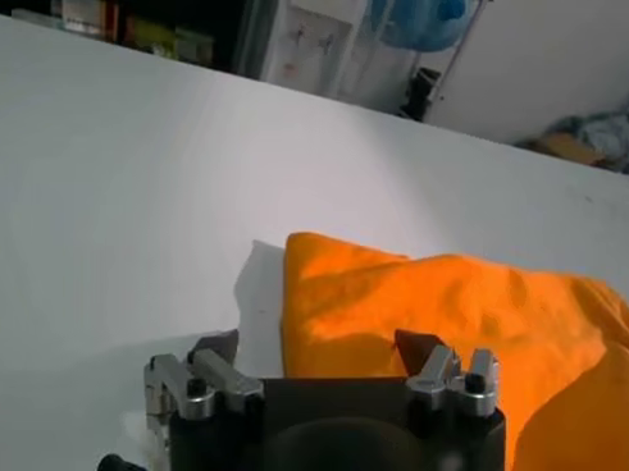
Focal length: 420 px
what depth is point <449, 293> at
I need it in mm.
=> 296 mm
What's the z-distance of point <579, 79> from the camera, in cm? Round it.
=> 224 cm
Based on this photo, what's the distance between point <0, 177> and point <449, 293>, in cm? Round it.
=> 31 cm
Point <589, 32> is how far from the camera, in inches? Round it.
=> 82 in
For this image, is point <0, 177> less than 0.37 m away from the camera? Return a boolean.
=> true
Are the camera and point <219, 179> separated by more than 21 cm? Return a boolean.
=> true
